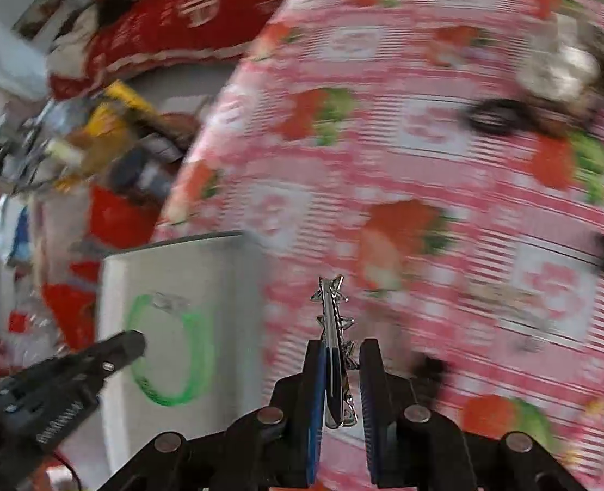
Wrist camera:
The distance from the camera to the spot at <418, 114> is 28.4 centimeters.
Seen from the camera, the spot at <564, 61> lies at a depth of 19.2 centimeters.
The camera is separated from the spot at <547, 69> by 21.2 centimeters.
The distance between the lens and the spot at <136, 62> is 149.5 centimeters.
